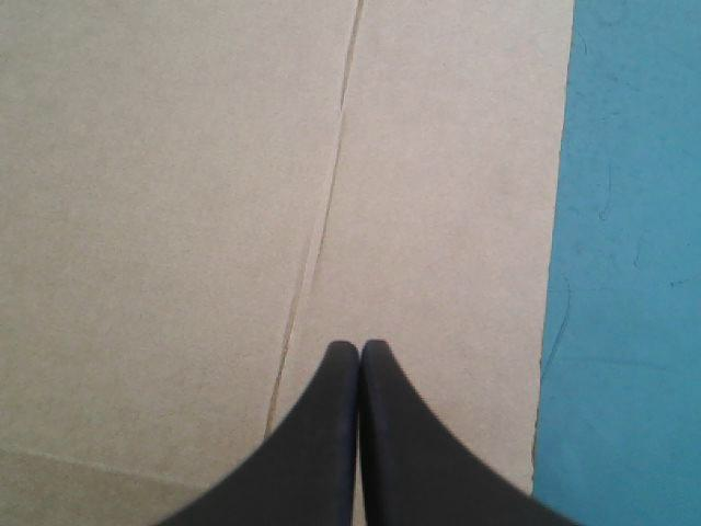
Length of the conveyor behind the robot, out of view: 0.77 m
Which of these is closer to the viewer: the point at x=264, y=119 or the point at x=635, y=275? point at x=635, y=275
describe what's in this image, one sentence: A creased sheet of brown cardboard lies on a blue surface with a few dark hair-like marks, with dark gripper fingers coming in from the bottom edge.
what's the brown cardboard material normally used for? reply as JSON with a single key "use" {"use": "packaging and making boxes"}
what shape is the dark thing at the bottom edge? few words Triangular, split down the middle
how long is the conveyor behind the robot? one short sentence The conveyor behind the robot is 0.77 m long.
